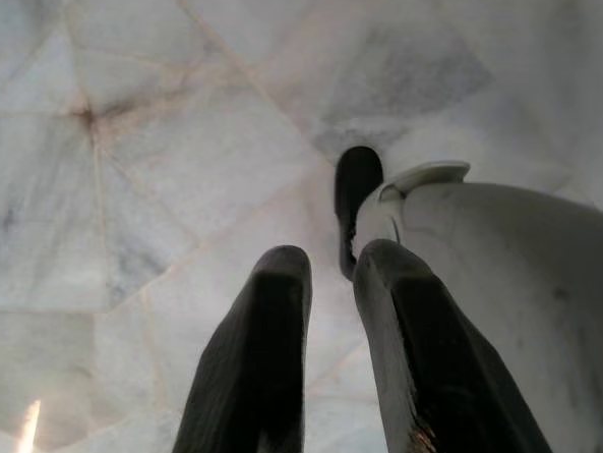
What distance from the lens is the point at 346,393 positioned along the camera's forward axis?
67.9 cm

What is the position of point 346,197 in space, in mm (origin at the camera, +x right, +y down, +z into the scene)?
(65, -42, 610)

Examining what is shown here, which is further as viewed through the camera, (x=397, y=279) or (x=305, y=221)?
(x=305, y=221)

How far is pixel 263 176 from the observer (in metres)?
0.645

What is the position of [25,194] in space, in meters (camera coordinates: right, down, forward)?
(-0.458, -0.052, 0.681)

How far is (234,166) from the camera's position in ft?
2.121

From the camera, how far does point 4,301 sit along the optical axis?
2.320 ft

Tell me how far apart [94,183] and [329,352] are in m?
0.473

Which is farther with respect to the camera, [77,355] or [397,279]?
[77,355]

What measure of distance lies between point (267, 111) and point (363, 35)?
18.1 cm

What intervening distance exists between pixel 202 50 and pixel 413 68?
319mm

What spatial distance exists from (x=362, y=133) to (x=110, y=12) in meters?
0.434

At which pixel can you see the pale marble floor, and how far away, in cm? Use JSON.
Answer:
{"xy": [129, 140], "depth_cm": 65.5}

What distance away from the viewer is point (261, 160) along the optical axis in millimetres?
642

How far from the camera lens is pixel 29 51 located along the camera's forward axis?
654 mm

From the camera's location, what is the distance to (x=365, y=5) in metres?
0.607

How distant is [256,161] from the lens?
0.643m
